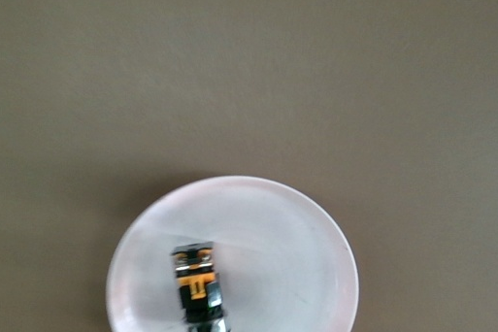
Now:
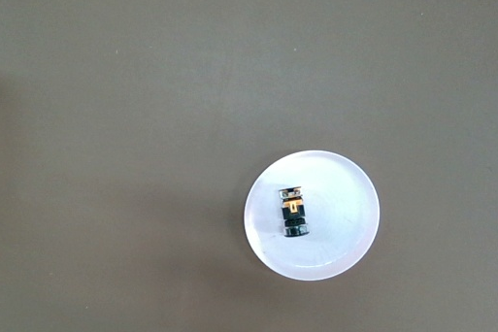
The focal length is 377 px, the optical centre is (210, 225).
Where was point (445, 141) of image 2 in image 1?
[471, 162]
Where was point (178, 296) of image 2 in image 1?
out of view
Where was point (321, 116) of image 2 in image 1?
[254, 109]
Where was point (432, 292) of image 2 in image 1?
out of view
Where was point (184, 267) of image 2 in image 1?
out of view
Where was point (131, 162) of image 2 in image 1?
out of view
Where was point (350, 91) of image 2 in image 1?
[308, 64]
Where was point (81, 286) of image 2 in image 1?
out of view
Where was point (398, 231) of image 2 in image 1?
[387, 316]
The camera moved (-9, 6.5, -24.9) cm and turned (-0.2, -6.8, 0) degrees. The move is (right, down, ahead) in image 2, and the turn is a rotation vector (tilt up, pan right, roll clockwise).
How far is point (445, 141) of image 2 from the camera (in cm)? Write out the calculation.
In image 1: (471, 162)
Lens distortion: small
Corrected for the turn = (471, 162) rotated by (0.2, 6.8, 0) degrees = (544, 154)
Shift in x = 544 - 445 = 99 px
Pixels from centre = 544 - 210 = 334 px
Depth = (focal length * move right - pixels from centre * move ahead) / shift = (377 * (-9) - 334 * (-24.9)) / 99 = (-3393 - (-8316.6)) / 99 = 4923.6 / 99 = 49.7 cm
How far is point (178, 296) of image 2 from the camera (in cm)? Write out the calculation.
In image 1: out of view, so can't triangulate
Depth ≈ 59.4 cm
